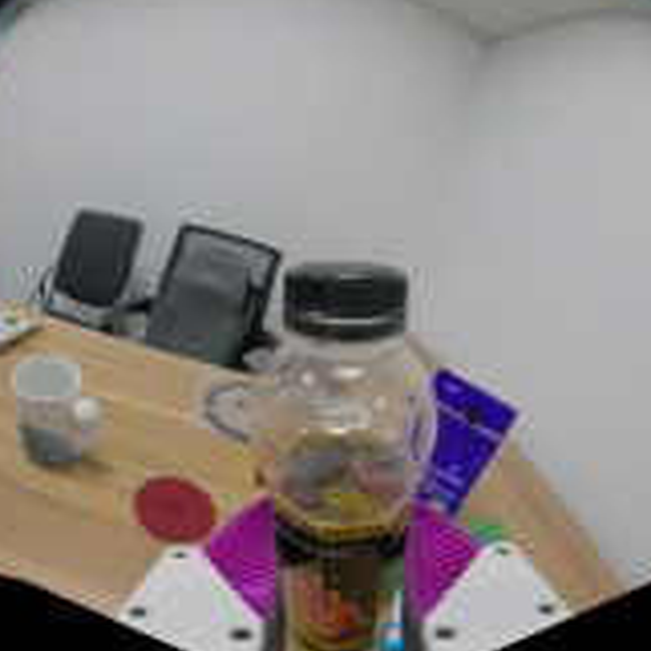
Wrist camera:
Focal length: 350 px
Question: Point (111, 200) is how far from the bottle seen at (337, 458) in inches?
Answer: 72.7

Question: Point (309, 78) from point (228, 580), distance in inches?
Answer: 73.6

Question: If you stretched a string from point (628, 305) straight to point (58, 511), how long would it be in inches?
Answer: 42.6

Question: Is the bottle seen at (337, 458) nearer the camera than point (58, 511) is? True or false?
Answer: true

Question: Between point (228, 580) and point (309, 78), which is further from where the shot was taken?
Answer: point (309, 78)

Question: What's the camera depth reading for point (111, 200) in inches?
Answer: 56.3

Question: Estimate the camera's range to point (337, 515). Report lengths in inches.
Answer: 3.4

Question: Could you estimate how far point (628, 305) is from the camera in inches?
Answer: 23.8

